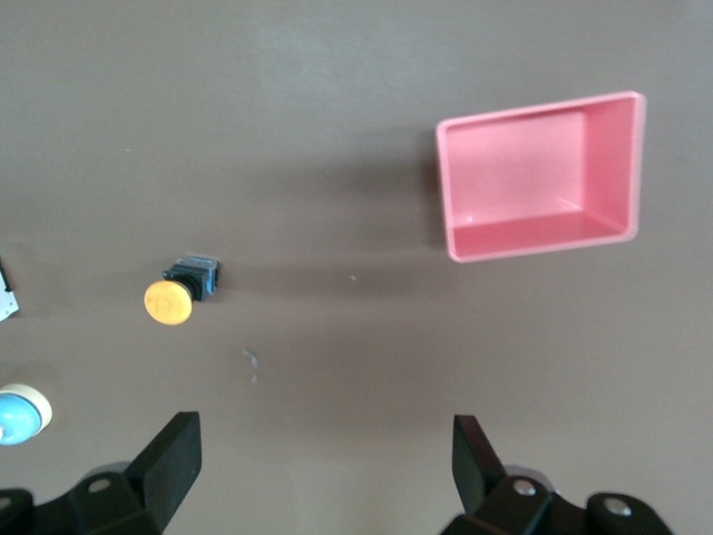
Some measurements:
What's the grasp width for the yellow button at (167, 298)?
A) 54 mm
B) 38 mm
B
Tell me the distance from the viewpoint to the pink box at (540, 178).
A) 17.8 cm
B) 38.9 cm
B
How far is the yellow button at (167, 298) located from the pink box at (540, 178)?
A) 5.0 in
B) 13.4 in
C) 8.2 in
B
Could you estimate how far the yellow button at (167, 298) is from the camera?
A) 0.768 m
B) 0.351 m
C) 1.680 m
B
